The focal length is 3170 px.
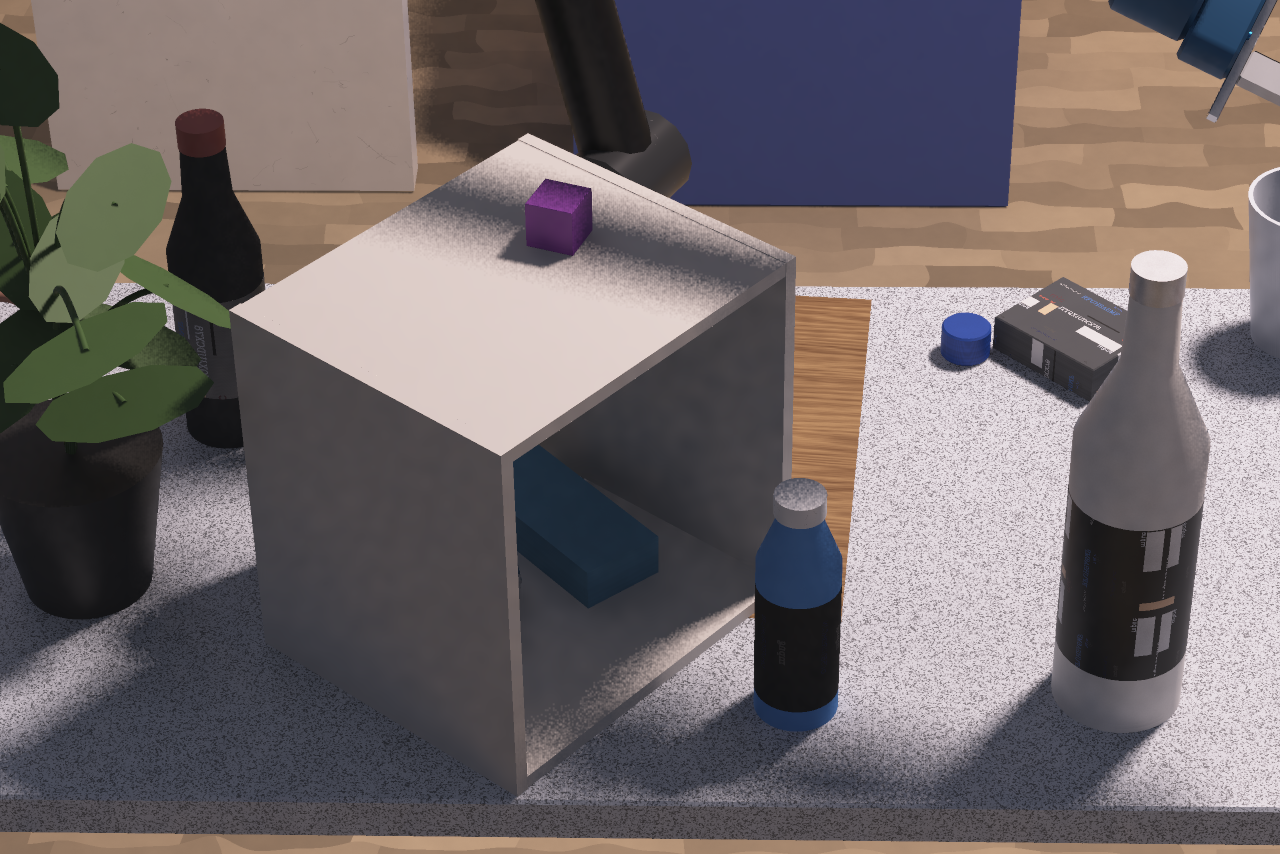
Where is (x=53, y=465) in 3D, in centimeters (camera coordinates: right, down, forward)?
(-35.0, 2.3, 189.5)

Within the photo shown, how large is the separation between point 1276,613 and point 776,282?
386mm

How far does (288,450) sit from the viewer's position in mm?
1797

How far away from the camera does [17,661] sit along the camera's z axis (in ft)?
6.251

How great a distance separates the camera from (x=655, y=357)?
68.36 inches

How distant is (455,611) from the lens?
1.758 meters

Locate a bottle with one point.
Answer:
[1133, 521]

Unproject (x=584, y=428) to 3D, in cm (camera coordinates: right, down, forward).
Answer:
(-3.5, 0.1, 200.3)

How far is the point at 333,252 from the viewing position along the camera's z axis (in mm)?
1816

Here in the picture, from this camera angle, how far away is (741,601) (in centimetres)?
192.8

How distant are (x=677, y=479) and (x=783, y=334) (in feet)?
0.551

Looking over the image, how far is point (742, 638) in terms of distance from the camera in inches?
75.36

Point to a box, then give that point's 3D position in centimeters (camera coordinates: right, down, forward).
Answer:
(1064, 335), at (28.3, -6.1, 211.8)

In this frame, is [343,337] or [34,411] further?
[34,411]

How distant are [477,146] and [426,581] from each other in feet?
6.960

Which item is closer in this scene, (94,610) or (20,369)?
(20,369)

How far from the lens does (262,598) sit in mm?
1894

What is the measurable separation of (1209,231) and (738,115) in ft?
1.844

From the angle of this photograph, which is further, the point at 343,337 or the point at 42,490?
the point at 42,490
